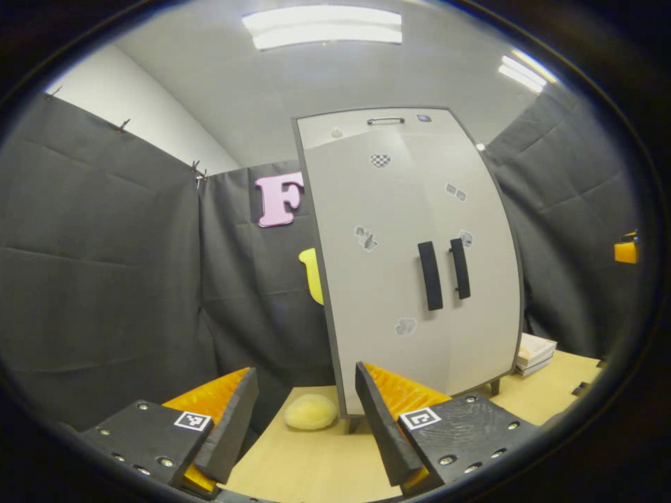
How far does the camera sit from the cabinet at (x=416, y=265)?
46.7 centimetres
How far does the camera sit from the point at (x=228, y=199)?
112.0 centimetres
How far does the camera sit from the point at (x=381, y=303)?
47.0 centimetres
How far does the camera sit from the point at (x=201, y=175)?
118.2 centimetres
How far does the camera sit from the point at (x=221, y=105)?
170.5 centimetres
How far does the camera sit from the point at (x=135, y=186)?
65.4 centimetres
